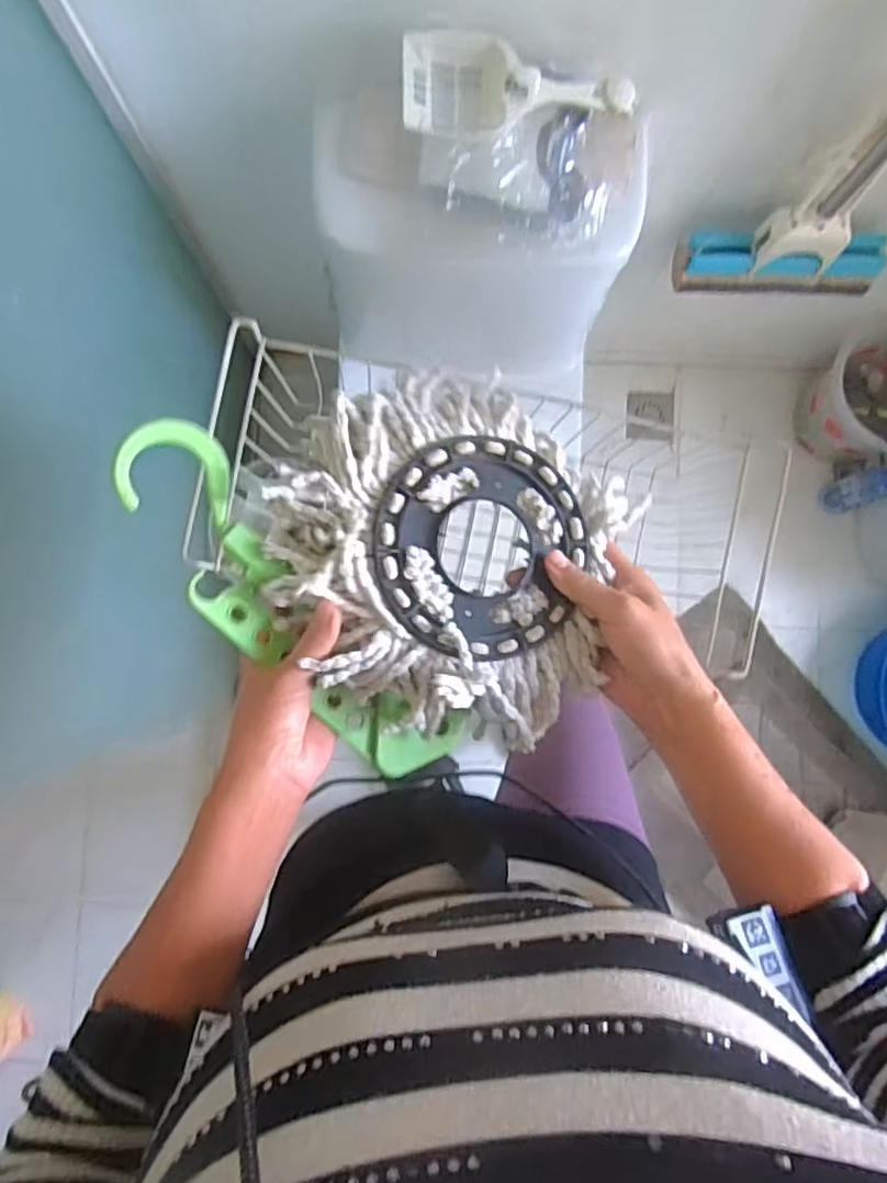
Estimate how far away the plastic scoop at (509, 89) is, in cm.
66.3
